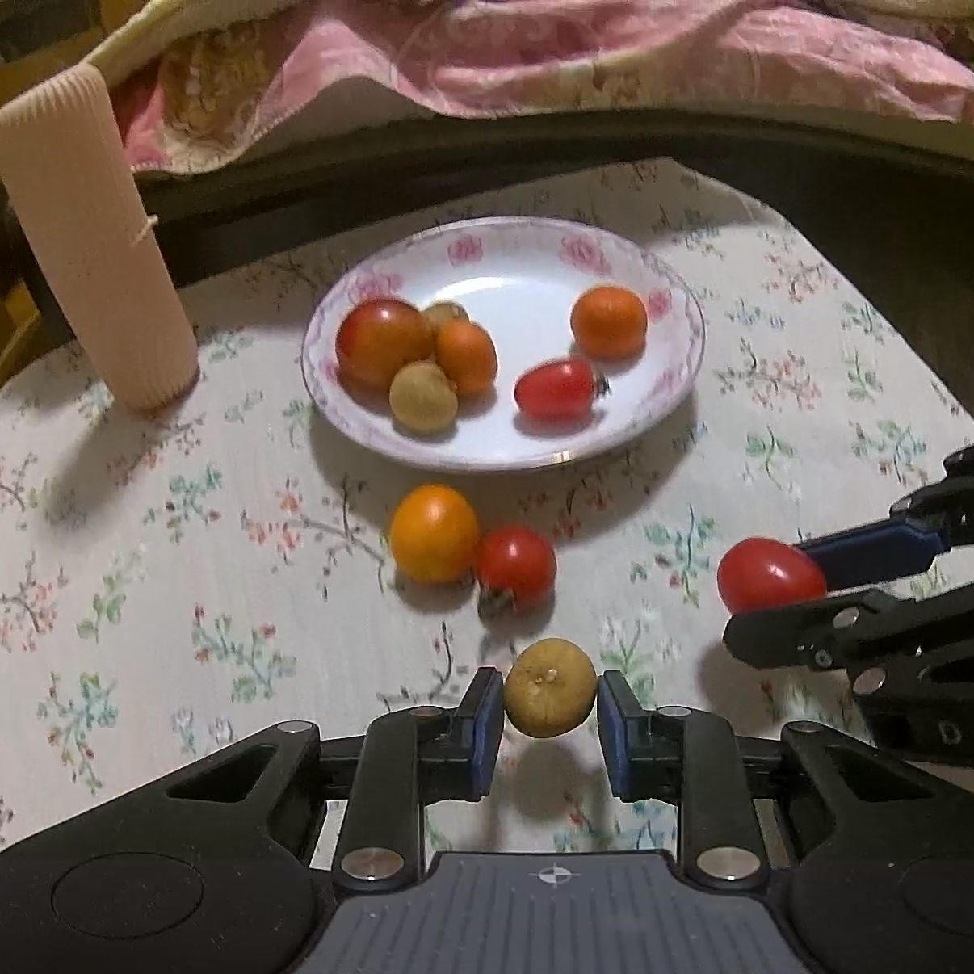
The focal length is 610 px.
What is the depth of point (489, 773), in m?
0.12
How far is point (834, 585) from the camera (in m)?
0.17
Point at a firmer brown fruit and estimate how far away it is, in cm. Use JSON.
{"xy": [549, 686], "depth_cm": 14.4}
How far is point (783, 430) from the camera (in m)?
0.26
